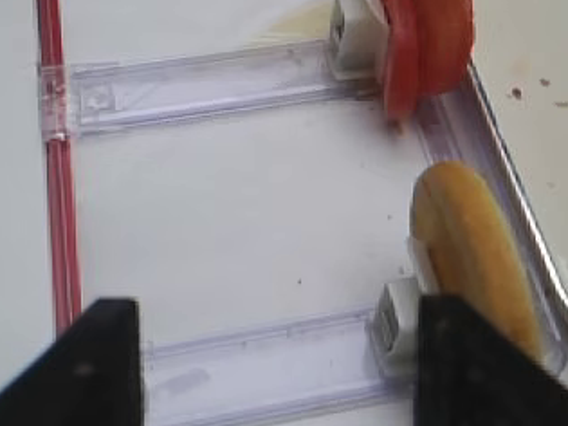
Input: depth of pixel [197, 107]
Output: 0.399 m
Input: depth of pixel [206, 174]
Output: 0.382 m
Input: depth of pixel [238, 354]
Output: 0.343 m
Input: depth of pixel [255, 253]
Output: 0.364 m
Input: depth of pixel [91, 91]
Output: 0.403 m
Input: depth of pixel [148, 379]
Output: 0.338 m
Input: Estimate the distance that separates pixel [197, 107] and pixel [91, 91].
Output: 0.050 m
